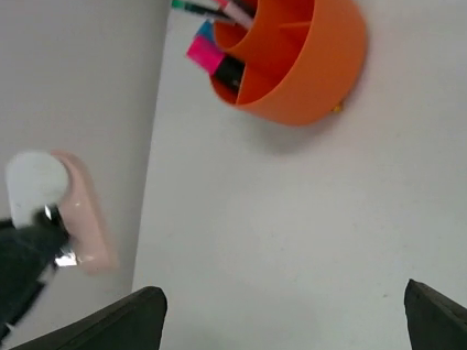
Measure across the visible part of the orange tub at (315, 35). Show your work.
True size ~ 13.6 cm
Edge pixels: (217, 42), (364, 51)
Size in pixels = sqrt((364 - 217)**2 + (51 - 42)**2) = 147 px
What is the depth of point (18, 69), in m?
0.596
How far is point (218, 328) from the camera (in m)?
0.543
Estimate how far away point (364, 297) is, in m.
0.405
